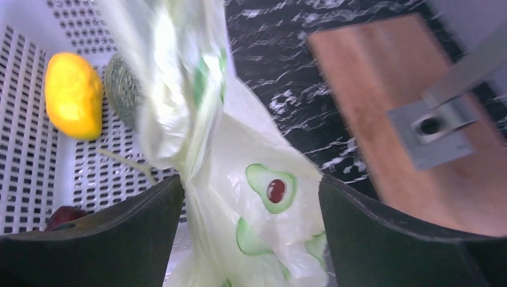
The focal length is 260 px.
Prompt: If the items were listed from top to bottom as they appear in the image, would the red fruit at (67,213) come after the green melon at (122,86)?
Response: yes

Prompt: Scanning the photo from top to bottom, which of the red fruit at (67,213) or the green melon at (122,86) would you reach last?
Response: the red fruit

